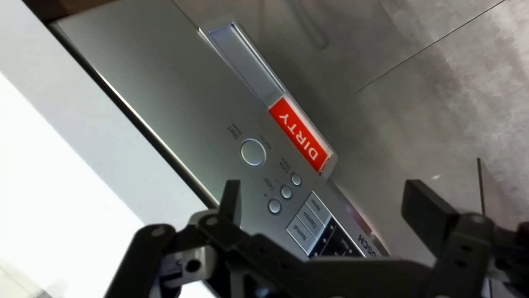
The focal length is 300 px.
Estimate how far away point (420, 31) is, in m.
0.761
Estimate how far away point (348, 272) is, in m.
0.090
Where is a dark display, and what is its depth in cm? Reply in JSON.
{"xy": [339, 247], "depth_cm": 25.5}
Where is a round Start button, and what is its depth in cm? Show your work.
Location: (253, 152)
Edges: (243, 142), (262, 162)
Size in pixels = √((262 − 243)² + (162 − 142)²) = 28 px
Physical size ≈ 2.2 cm
Depth = focal length × physical size / size in pixels = 300 × 2.2 / 28 = 23.6 cm
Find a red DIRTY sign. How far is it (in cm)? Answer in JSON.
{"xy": [298, 134], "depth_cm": 28.7}
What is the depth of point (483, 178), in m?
0.713
